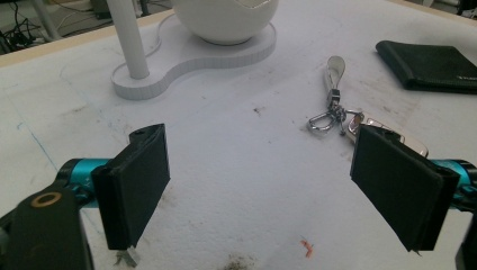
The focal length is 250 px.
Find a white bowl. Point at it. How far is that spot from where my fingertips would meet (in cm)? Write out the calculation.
Where the fingertips would meet: at (259, 151), depth: about 11.4 cm
White bowl: at (225, 20), depth: about 26.9 cm
Ahead = object depth - fingertip depth = 26.9 - 11.4 = 15.5 cm
Right of the fingertips: about -2.4 cm
Down from the fingertips: about -13.4 cm
Straight-line distance = sqrt(ahead^2 + right^2 + down^2) = sqrt(15.5^2 + (-2.4)^2 + (-13.4)^2) = 20.6 cm
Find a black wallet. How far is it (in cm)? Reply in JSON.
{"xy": [431, 68], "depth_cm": 30.6}
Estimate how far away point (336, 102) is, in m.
0.248
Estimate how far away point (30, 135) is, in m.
0.212
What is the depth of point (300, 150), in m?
0.219
